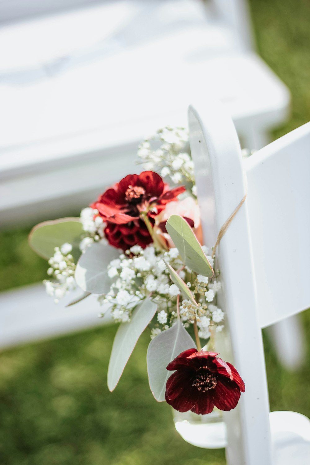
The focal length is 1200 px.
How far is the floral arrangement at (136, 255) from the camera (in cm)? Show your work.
Endpoints: (178, 128), (178, 411)
True size ~ 17.4 cm
Size in the image = 411 - 128 = 283 px
Distance from the camera = focal length * true size / size in the image = 1200 * 17.4 / 283 = 73.8 cm
